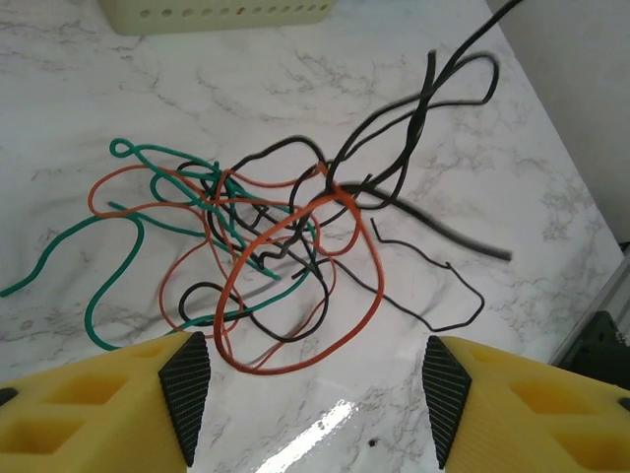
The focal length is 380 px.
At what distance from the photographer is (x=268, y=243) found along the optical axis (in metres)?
0.265

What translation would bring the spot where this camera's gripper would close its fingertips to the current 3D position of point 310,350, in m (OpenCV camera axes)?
(-0.003, 0.047, 0.164)

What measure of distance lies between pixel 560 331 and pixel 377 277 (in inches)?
10.02

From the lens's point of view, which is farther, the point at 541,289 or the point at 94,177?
the point at 541,289

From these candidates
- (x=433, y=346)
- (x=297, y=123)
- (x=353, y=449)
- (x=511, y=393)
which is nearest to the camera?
(x=511, y=393)

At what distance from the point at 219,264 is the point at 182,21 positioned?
0.174 metres

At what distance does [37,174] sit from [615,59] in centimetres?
70.3

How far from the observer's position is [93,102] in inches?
9.23

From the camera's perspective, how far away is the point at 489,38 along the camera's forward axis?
21.54 inches

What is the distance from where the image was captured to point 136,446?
61 mm

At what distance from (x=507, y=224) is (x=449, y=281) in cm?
13.2

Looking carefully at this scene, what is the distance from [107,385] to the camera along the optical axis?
7.3cm

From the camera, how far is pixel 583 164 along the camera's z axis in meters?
0.608

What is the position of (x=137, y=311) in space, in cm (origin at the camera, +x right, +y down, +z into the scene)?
(-9.8, 4.2, 21.3)

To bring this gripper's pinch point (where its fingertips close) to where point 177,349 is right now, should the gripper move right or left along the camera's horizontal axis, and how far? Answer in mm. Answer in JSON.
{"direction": "left", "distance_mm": 29}

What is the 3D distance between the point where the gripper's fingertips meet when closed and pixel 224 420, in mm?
154

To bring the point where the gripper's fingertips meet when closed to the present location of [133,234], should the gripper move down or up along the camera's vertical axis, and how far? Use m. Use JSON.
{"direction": "up", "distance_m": 0.031}

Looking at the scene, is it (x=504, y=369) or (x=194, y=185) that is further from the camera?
(x=194, y=185)

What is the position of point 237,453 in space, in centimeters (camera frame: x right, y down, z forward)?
(-4.3, 12.4, 21.7)

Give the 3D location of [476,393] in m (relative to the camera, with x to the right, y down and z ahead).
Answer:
(0.029, 0.028, 0.067)

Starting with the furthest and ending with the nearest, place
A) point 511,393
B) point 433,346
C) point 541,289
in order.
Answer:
point 541,289
point 433,346
point 511,393

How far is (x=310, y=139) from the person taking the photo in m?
0.310

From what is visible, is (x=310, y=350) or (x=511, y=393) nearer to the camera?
(x=511, y=393)

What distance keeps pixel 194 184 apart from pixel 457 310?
0.248m

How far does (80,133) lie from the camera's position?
225mm

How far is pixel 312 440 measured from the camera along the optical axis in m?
0.241
